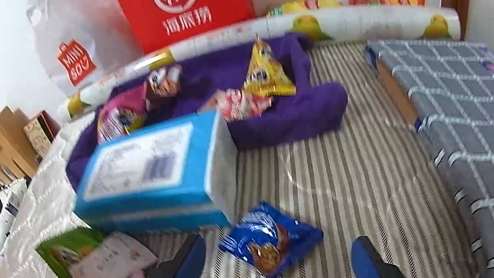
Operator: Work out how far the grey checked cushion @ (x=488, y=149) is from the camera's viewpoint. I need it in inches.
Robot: 6.5 in.
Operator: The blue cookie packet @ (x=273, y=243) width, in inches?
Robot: 2.1 in.
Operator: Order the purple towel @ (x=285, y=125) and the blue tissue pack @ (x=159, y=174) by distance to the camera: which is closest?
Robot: The blue tissue pack.
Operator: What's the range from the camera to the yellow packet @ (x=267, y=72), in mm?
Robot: 282 mm.
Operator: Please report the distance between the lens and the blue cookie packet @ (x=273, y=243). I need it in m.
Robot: 0.171 m.
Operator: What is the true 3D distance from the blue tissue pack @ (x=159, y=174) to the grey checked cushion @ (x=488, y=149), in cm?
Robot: 27.9 cm.
